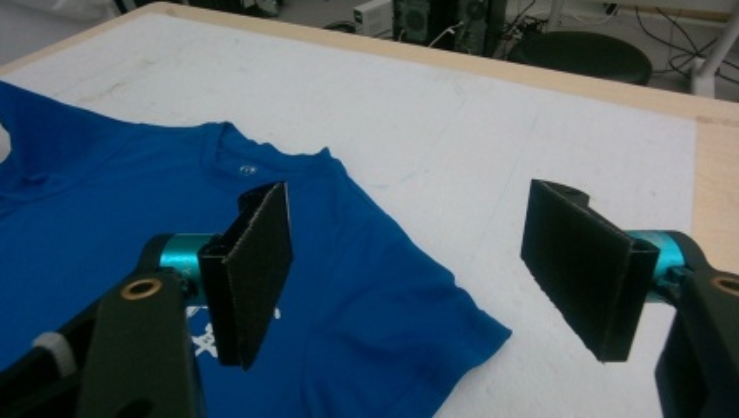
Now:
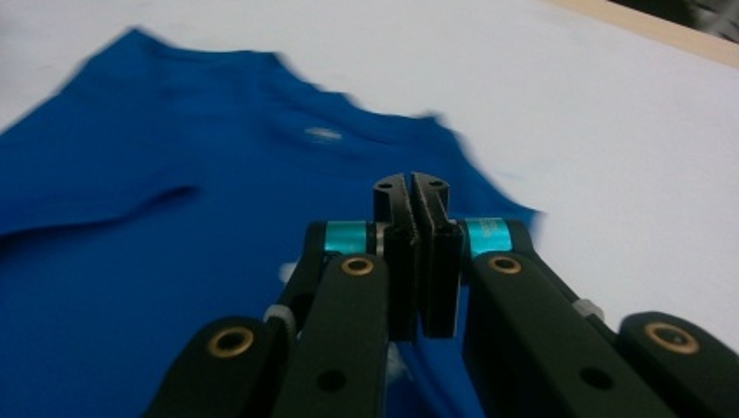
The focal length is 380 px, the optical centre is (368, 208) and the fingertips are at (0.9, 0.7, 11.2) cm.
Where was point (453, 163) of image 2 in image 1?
[332, 181]
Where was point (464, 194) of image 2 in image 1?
[336, 202]
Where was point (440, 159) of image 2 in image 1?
[323, 178]
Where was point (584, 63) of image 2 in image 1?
[459, 106]
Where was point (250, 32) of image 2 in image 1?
[217, 111]
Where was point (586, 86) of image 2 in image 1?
[456, 121]
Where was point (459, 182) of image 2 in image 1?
[334, 193]
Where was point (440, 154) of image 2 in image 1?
[324, 175]
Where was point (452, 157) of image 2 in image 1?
[333, 177]
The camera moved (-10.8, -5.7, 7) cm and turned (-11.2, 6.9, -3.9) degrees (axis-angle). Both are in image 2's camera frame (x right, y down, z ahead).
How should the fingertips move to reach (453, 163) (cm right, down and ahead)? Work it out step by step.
Match in image 1: (332, 181)
Lens distortion: small
Corrected for the turn = (332, 181) rotated by (11.2, -6.9, 3.9) degrees = (288, 99)
Shift in x = 288 - 453 = -165 px
Pixels from centre = 288 - 368 = -80 px
Depth = (focal length * move right - pixels from centre * move ahead) / shift = (380 * (-10.8) - (-80) * 7) / (-165) = (-4104 - (-560)) / (-165) = -3544 / (-165) = 21.5 cm
Right of the camera = (x - centre x) * depth / focal length = (453 - 368) * 21.5 / 380 = 4.8 cm
Down from the camera = (y - centre y) * depth / focal length = (163 - 208) * 21.5 / 380 = -2.5 cm
Offset = (right, down, depth) - fingertips = (4.8, -2.5, 21.5) - (0.9, 0.7, 11.2) = (3.9, -3.2, 10.3) cm
Would closing now pinch that exact spot? no
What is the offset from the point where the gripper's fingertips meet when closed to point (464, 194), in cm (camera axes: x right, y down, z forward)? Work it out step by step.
Match in image 1: (336, 202)
Lens distortion: small
Corrected for the turn = (336, 202) rotated by (11.2, -6.9, 3.9) degrees = (291, 122)
Shift in x = 291 - 464 = -173 px
Pixels from centre = 291 - 368 = -77 px
Depth = (focal length * move right - pixels from centre * move ahead) / shift = (380 * (-10.8) - (-77) * 7) / (-173) = (-4104 - (-539)) / (-173) = -3565 / (-173) = 20.6 cm
Right of the camera = (x - centre x) * depth / focal length = (464 - 368) * 20.6 / 380 = 5.2 cm
Down from the camera = (y - centre y) * depth / focal length = (194 - 208) * 20.6 / 380 = -0.8 cm
Offset = (right, down, depth) - fingertips = (5.2, -0.8, 20.6) - (0.9, 0.7, 11.2) = (4.3, -1.5, 9.4) cm
Would closing now pinch that exact spot? no
